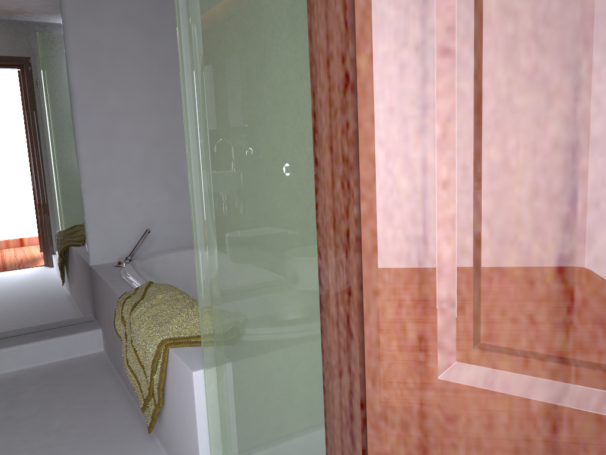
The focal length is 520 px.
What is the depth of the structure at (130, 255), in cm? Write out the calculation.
Edge pixels: (150, 229), (117, 266)
True span ≈ 28.1 cm
Span in pixels = sqrt((150 - 117)^2 + (266 - 229)^2) = 50 px
Depth = focal length * true span / span in pixels = 520 * 28.1 / 50 = 292.2 cm
